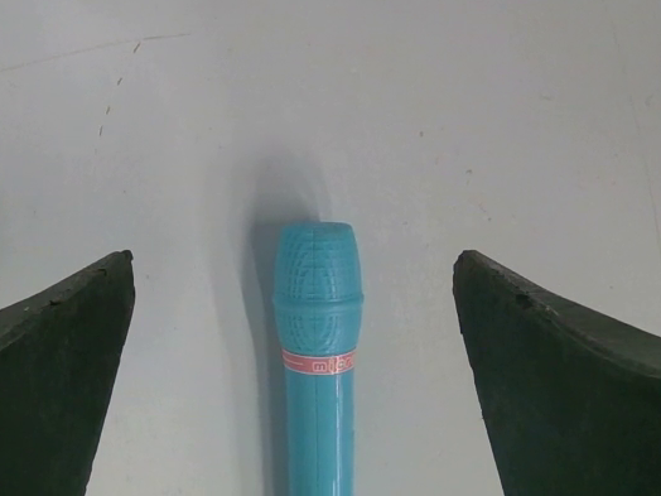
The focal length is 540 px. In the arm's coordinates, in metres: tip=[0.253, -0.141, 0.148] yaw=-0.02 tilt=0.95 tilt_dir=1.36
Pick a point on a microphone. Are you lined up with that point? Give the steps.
Microphone: pixel (319, 271)
Where the gripper would land if lowered straight down: (228, 245)
Offset right in the picture ≈ 0.037 m
Offset up in the picture ≈ -0.011 m
Picture right, in the arm's axes = (cos(yaw), sin(yaw)) = (cos(-0.02), sin(-0.02)) = (1.000, -0.020)
Picture up, in the arm's axes = (-sin(yaw), cos(yaw)) = (0.020, 1.000)
Move = offset right · picture right + offset up · picture up = 0.037 · (1.000, -0.020) + (-0.011) · (0.020, 1.000) = (0.037, -0.012) m
Target = tip + move = (0.253, -0.141) + (0.037, -0.012) = (0.290, -0.153) m
Length of the move = √(0.037² + (-0.012)²) = 0.039 m
Lined up (within 0.02 m)? 0.039 ≥ 0.02, so no
